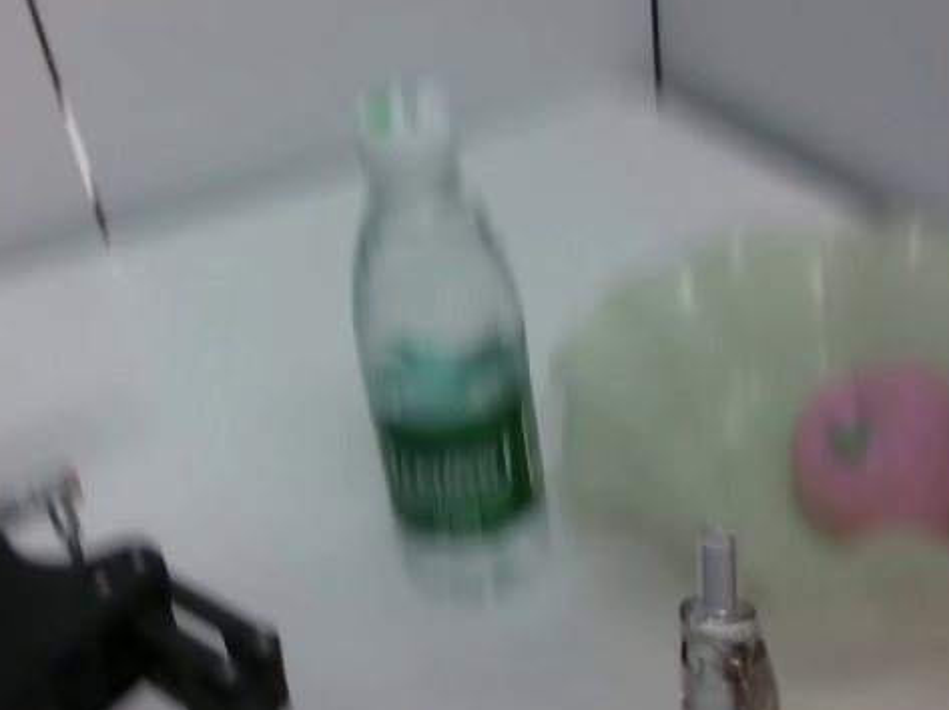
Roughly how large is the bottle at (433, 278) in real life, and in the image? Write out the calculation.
Physical span ≈ 19.0 cm
Endpoints: (409, 85), (473, 598)
Span in pixels = sqrt((473 - 409)^2 + (598 - 85)^2) = 517 px
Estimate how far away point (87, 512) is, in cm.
54.8
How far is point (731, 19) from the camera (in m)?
0.766
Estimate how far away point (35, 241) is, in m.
0.795
